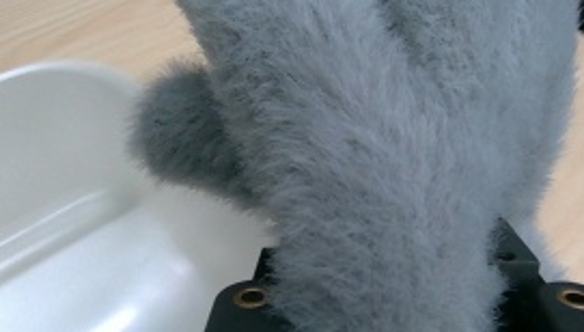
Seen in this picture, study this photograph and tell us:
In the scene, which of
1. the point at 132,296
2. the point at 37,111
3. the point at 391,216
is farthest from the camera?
the point at 132,296

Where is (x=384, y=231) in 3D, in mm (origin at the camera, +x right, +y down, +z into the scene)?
(14, 10, 69)

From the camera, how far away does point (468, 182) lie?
0.077 meters

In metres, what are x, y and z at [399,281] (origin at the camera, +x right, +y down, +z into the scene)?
(0.016, 0.017, 0.068)

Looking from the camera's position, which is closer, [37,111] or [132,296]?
[37,111]

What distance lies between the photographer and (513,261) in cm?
7.9

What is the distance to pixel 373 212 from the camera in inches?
2.75

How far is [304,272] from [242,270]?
7.73 inches

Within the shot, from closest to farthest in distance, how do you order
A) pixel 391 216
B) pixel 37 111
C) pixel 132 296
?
1. pixel 391 216
2. pixel 37 111
3. pixel 132 296

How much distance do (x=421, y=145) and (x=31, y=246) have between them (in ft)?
0.824

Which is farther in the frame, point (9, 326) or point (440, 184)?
point (9, 326)

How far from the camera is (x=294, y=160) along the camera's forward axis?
73 mm

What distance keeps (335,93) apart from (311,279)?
0.094ft

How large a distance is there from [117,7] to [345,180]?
0.345m

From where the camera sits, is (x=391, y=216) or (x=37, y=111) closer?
(x=391, y=216)

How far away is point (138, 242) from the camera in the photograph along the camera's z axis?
27.1 centimetres

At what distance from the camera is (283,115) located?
0.074 metres

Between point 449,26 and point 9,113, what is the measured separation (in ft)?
0.684

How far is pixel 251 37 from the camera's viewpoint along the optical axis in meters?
0.075

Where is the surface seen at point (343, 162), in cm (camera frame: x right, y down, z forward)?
(0.8, 0.0, 7.1)

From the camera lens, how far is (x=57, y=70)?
0.220 m

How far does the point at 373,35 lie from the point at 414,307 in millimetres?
44

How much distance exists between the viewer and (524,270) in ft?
0.256
